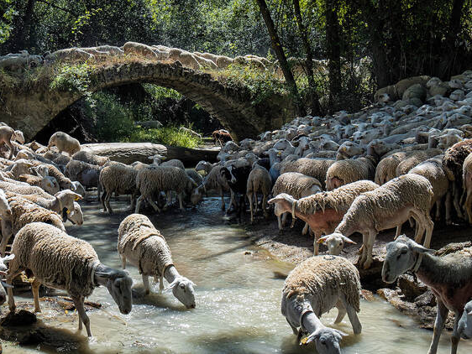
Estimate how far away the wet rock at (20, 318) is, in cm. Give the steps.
Edges: (0, 320), (37, 318)
Actual size ≈ 39.3 cm
Size in pixels = √((37 - 0)² + (320 - 318)²) = 37 px
Focal length ≈ 560 px
Distance from the camera = focal length · actual size / size in pixels = 560 · 39.3 / 37 = 594.8 cm
